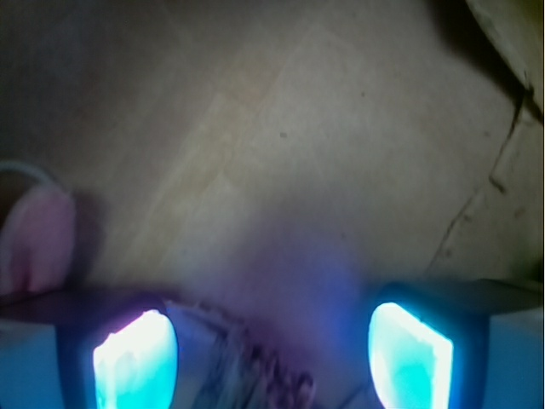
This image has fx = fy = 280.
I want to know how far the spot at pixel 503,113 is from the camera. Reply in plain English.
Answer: Its depth is about 7.4 centimetres.
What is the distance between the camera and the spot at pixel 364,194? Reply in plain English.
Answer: Close to 7.3 centimetres.
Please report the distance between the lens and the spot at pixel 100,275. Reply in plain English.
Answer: I'd estimate 7.3 centimetres.
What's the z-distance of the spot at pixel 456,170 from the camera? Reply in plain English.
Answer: 7.3 centimetres.
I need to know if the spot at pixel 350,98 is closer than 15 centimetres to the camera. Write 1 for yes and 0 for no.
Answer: 1
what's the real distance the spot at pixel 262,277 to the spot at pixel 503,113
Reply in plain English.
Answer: That's roughly 8.2 centimetres.
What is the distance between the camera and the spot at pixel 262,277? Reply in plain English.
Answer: The spot at pixel 262,277 sits about 7.2 centimetres away.
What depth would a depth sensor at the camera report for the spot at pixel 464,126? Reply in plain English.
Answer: The spot at pixel 464,126 sits about 7.4 centimetres away.
